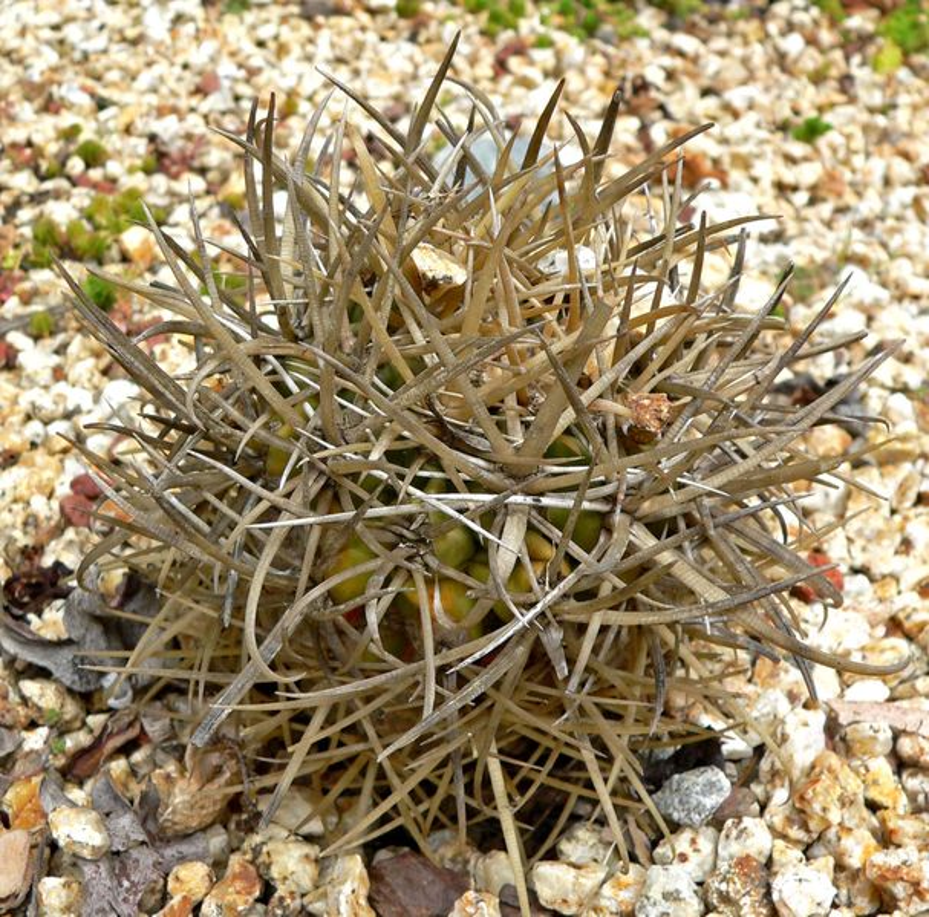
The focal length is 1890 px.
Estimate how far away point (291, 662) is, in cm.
31.5
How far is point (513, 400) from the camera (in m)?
0.302
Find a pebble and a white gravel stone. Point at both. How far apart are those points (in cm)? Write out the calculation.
Pebble: pixel (830, 793), depth: about 34.9 cm
White gravel stone: pixel (692, 795), depth: about 34.7 cm
Difference across the image: about 2.6 cm
Depth difference = 34.9 - 34.7 = 0.2 cm
Total distance = sqrt(difference across the image^2 + depth difference^2) = sqrt(2.6^2 + 0.2^2) = 2.6 cm
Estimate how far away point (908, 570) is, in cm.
41.1
